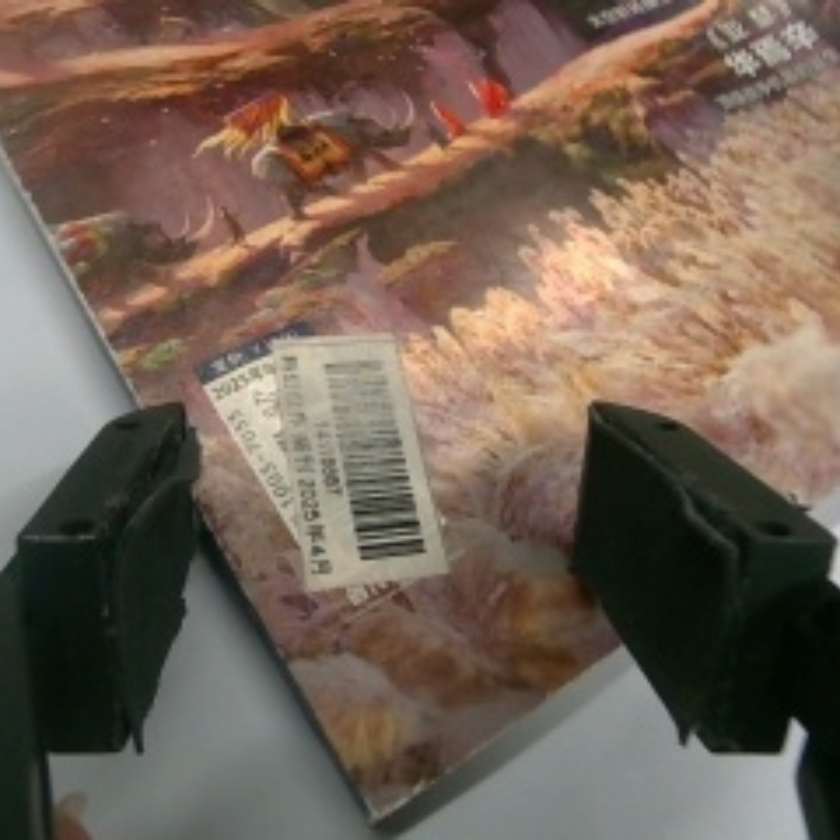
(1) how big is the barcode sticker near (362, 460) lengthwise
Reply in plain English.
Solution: My estimate is 35 mm.
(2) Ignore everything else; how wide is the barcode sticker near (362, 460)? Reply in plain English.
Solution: That'd be about 17 mm.
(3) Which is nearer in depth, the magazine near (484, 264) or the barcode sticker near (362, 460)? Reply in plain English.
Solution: It looks like the barcode sticker is nearer.
